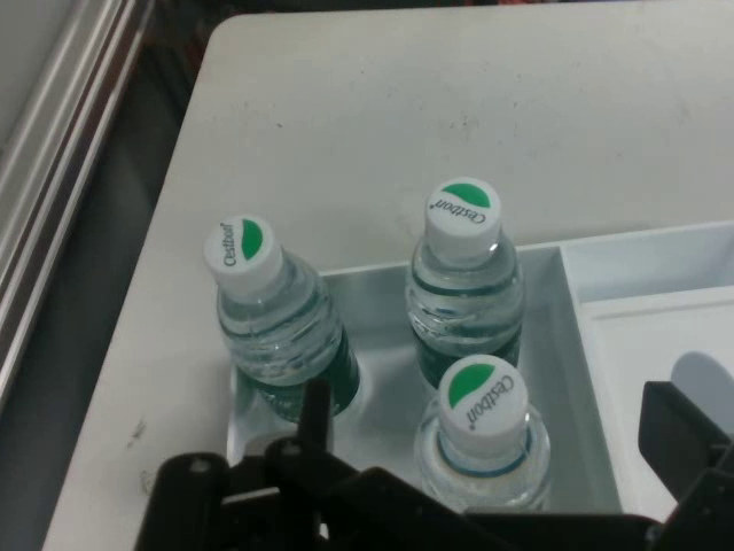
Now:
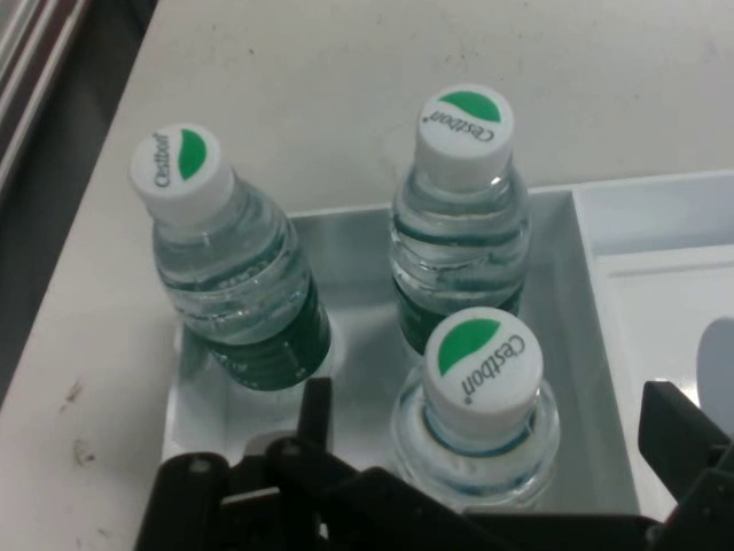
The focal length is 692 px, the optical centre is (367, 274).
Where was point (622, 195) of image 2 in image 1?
[603, 248]
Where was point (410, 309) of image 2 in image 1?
[426, 351]
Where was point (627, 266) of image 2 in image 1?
[608, 310]
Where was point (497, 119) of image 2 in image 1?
[487, 206]
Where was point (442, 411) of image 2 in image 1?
[453, 436]
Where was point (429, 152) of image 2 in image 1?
[435, 231]
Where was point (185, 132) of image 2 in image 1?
[245, 222]
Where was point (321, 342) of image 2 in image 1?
[352, 381]
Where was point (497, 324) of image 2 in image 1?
[492, 367]
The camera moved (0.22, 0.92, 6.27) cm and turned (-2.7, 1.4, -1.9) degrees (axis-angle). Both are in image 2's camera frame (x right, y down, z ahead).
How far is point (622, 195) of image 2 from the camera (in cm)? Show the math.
Match in image 1: (603, 248)
Lens distortion: small
With the camera's turn undone = (603, 248) rotated by (2.7, -1.4, 1.9) degrees = (586, 223)
Parallax in x = 586 - 622 = -36 px
Pixels from centre = 586 - 367 = 219 px
Depth = (focal length × move right - pixels from centre × move ahead) / parallax = (692 × 0.22 - 219 × 6.27) / (-36) = (152.24 - 1373.13) / (-36) = -1220.89 / (-36) = 33.9 cm
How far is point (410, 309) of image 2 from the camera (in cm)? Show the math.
Match in image 1: (426, 351)
Lens distortion: small
With the camera's turn undone = (426, 351) rotated by (2.7, -1.4, 1.9) degrees = (407, 320)
Parallax in y = 320 - 309 = 11 px
Pixels from centre = 320 - 274 = 46 px
Depth = (focal length × move down - pixels from centre × move ahead) / parallax = (692 × 0.92 - 46 × 6.27) / 11 = (636.64 - 288.42) / 11 = 348.22 / 11 = 31.7 cm
